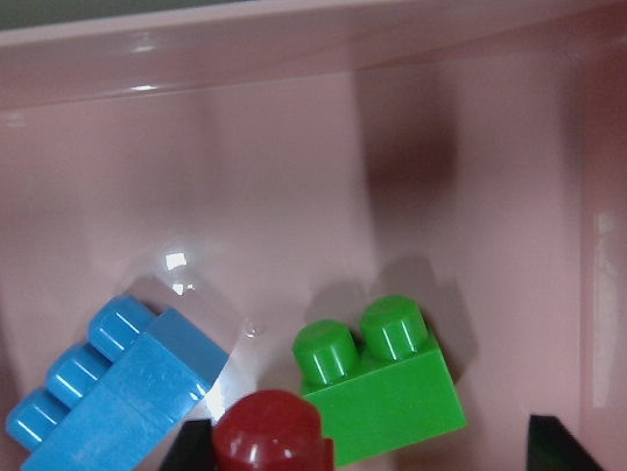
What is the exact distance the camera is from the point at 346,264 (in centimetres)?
26.3

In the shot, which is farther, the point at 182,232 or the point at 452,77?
the point at 182,232

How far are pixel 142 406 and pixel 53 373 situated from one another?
48mm

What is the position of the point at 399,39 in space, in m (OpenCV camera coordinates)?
(0.031, -0.071, 0.195)

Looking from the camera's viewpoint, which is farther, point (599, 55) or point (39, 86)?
point (599, 55)

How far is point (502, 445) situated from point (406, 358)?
8.9 centimetres

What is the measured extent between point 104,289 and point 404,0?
0.204m

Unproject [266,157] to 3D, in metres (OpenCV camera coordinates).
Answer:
(-0.022, -0.036, 0.254)

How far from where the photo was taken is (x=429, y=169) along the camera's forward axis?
25.1cm

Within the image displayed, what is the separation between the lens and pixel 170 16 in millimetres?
139

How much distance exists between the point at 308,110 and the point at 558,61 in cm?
11.4

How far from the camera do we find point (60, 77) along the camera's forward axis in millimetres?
196

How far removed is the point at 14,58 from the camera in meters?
0.159

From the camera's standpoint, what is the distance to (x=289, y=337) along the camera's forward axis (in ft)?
0.894

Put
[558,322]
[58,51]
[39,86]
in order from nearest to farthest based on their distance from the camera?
[58,51], [39,86], [558,322]

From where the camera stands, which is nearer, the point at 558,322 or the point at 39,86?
the point at 39,86

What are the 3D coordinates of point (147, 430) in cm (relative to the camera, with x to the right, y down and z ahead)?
(-7.6, 8.9, 25.0)

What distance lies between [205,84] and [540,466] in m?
0.198

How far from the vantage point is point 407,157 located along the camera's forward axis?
0.250m

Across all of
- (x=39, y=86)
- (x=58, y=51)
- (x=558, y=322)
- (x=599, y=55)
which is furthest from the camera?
(x=558, y=322)

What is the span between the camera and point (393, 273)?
26.2cm

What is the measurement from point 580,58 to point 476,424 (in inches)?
7.21

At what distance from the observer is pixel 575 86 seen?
0.240 meters
